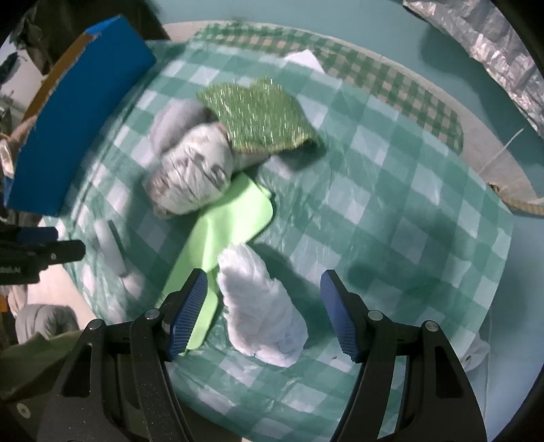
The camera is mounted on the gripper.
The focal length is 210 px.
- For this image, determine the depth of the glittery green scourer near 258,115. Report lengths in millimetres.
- 148 millimetres.
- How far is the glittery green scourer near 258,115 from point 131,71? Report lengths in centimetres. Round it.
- 24 centimetres.
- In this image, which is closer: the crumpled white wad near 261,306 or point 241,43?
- The crumpled white wad near 261,306.
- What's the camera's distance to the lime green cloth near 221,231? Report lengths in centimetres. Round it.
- 16 centimetres.
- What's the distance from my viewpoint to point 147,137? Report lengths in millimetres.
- 202 millimetres.
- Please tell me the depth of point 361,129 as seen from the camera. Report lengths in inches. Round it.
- 7 inches.
